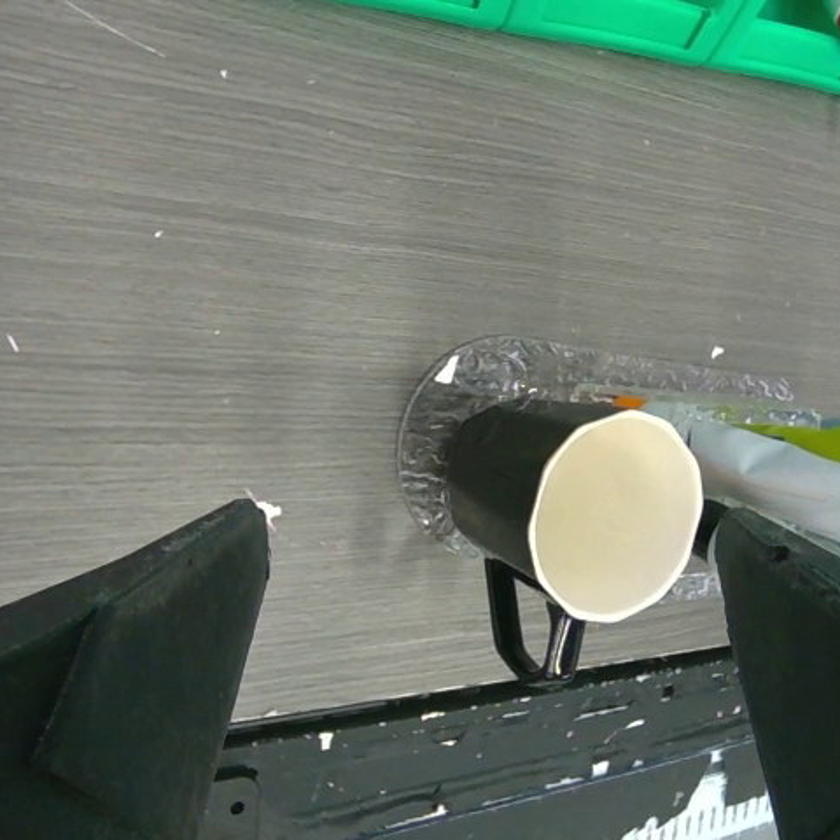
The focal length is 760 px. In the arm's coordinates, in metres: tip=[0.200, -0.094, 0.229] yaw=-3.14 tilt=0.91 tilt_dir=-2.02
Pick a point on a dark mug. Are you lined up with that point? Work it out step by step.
Dark mug: at (571, 473)
Where the gripper would land if it went straight down: (255, 431)
Offset right in the picture ≈ 0.091 m
Offset up in the picture ≈ -0.011 m
Picture right, in the arm's axes = (cos(yaw), sin(yaw)) = (cos(-3.14), sin(-3.14)) = (-1.000, -0.002)
Picture up, in the arm's axes = (-sin(yaw), cos(yaw)) = (0.002, -1.000)
Move = offset right × picture right + offset up × picture up = 0.091 × (-1.000, -0.002) + (-0.011) × (0.002, -1.000) = (-0.091, 0.011) m
New position = tip + move = (0.200, -0.094) + (-0.091, 0.011) = (0.109, -0.083) m
Distance to move = √((-0.091)² + 0.011²) = 0.092 m
Lined up (within 0.02 m)? 0.092 ≥ 0.02, so no
